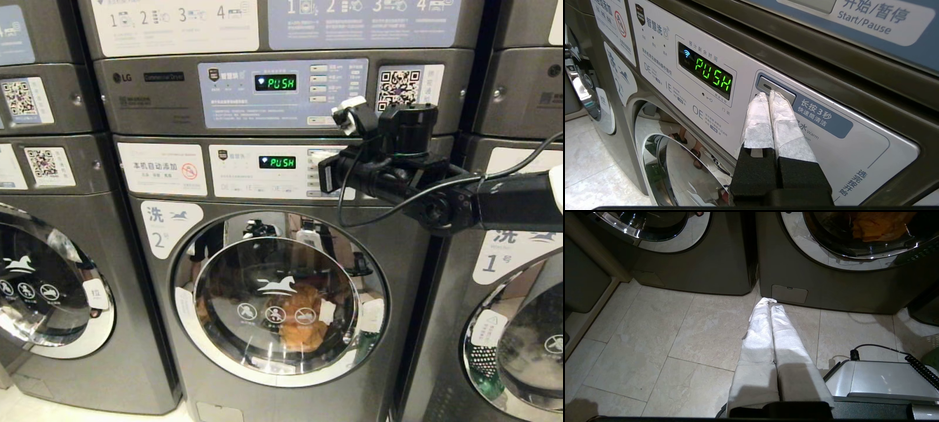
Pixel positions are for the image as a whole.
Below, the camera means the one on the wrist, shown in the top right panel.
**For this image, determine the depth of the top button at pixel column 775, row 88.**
Around 13.0 centimetres

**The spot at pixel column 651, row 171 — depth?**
Around 59.1 centimetres

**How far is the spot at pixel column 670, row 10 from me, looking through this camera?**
Around 16.8 centimetres

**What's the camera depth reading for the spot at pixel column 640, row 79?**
Around 28.8 centimetres

